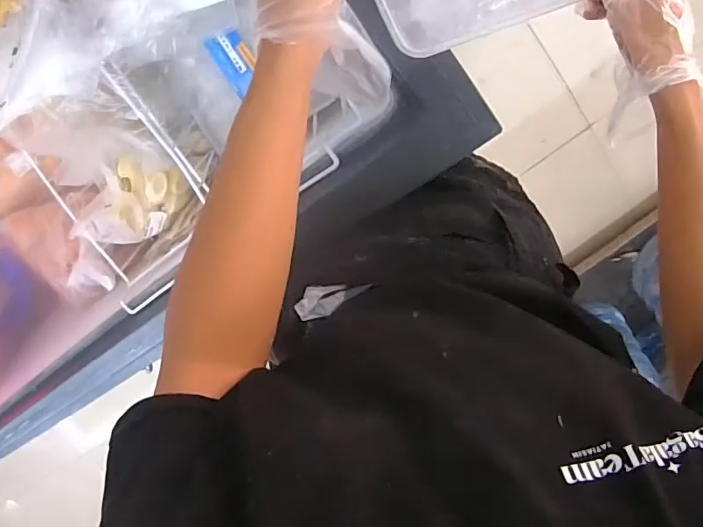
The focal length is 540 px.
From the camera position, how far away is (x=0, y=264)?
1076 millimetres

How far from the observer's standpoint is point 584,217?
5.190 ft

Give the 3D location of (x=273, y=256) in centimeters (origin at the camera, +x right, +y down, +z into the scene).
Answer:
(-5.3, -0.5, 36.5)

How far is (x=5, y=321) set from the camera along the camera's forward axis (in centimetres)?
116.1

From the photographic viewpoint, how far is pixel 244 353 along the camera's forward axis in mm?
364

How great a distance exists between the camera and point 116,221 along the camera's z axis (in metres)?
0.719

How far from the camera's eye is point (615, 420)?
0.744 feet

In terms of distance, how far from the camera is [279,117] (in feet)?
1.062

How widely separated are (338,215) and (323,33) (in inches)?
11.13

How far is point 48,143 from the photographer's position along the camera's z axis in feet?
2.109

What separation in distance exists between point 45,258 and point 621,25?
0.983 m

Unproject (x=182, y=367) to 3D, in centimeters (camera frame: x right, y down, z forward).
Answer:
(-11.1, 7.0, 33.9)

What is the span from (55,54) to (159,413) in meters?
0.451

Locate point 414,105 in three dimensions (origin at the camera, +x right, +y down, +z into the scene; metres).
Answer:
(0.068, -0.170, 0.562)

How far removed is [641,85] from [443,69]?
9.43 inches

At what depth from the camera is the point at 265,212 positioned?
1.136ft
